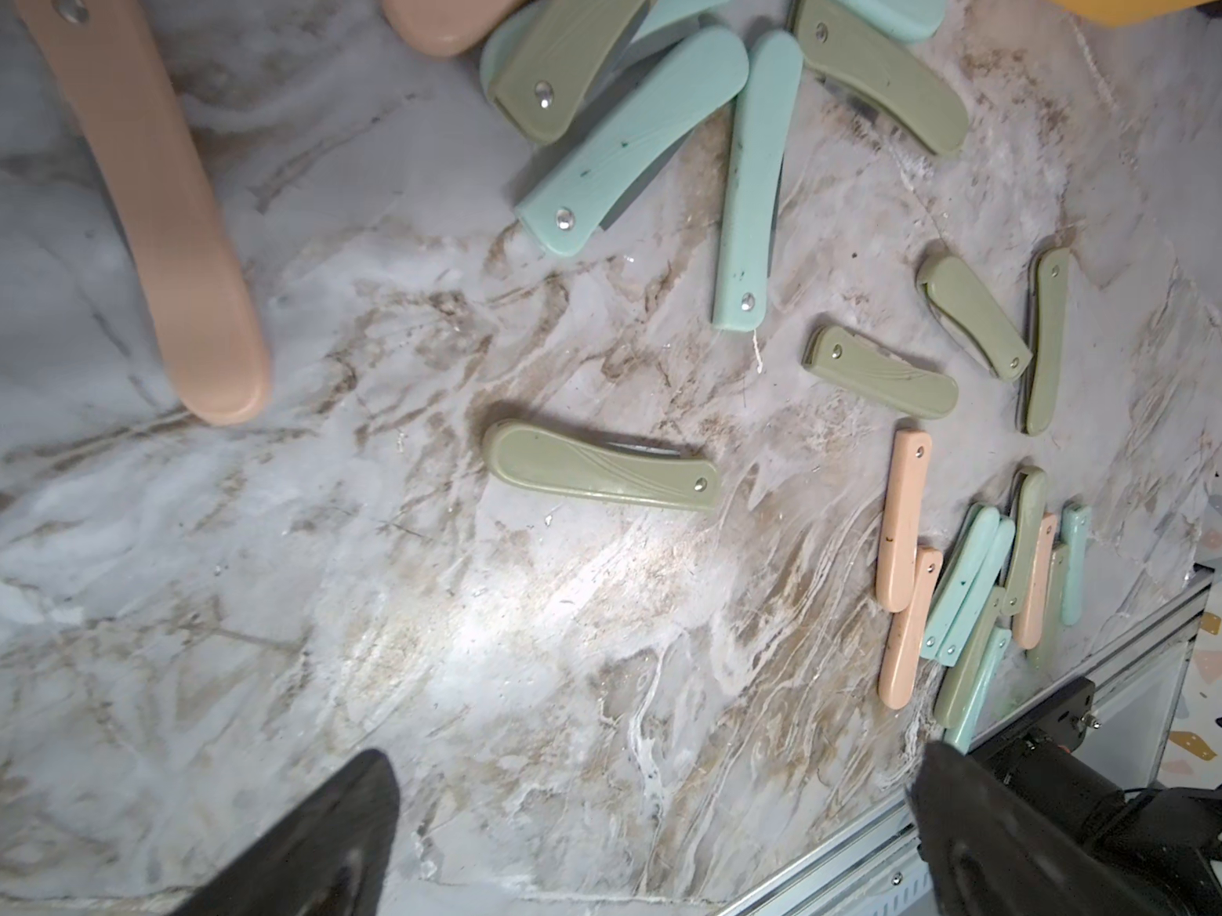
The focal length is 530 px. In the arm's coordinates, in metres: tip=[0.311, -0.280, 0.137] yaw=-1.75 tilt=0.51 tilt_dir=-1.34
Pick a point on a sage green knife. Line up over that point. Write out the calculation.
Sage green knife: pixel (601, 468)
Spot straight below the gripper: (508, 532)
Offset right in the image ~ 0.034 m
Offset up in the image ~ 0.022 m
Image right, in the arm's axes = (cos(yaw), sin(yaw)) = (cos(-1.75), sin(-1.75)) = (-0.178, -0.984)
Image up, in the arm's axes = (-sin(yaw), cos(yaw)) = (0.984, -0.178)
Move = offset right * image right + offset up * image up = 0.034 * (-0.178, -0.984) + 0.022 * (0.984, -0.178) = (0.016, -0.037) m
Goal = tip + move = (0.311, -0.280) + (0.016, -0.037) = (0.327, -0.317) m
Length of the move = sqrt(0.016**2 + (-0.037)**2) = 0.040 m
Already lined up (within 0.02 m)? 0.040 >= 0.02, so no
